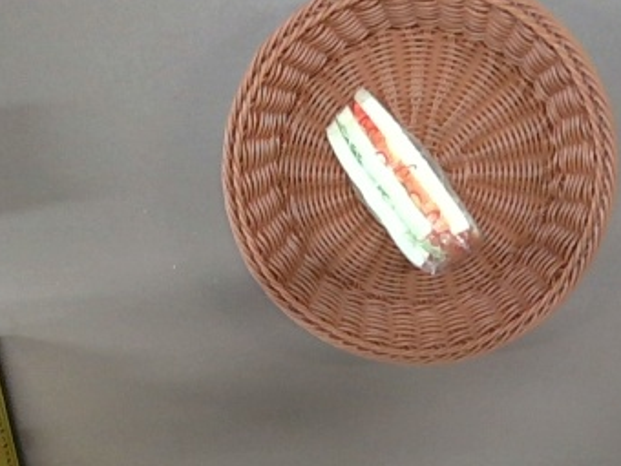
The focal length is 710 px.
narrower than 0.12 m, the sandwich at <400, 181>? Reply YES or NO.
YES
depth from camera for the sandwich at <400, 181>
Approximately 494 mm
